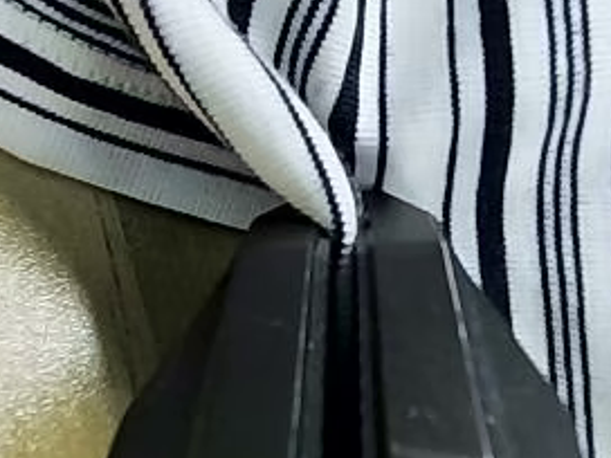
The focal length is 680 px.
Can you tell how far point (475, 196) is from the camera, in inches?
about 3.9 in
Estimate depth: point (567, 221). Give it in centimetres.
about 9.5 cm
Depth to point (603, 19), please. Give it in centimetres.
about 9.0 cm
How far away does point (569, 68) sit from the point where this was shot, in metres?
about 0.093 m
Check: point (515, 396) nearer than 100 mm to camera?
yes
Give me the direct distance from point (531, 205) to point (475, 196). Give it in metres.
about 0.008 m
